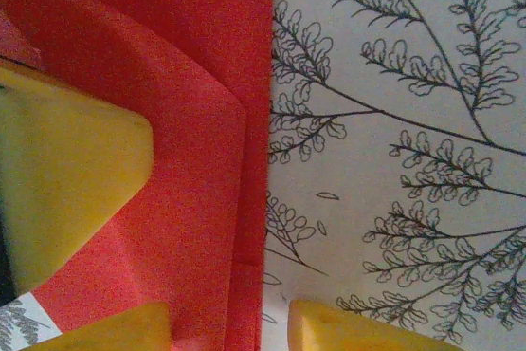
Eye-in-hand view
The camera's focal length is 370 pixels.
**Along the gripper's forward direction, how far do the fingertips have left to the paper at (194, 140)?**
1.4 cm more.

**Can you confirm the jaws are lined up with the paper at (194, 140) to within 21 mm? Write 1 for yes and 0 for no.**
0

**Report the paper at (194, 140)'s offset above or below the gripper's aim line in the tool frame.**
Move 4.3 cm up.

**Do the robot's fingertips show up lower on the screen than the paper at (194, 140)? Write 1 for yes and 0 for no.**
1.

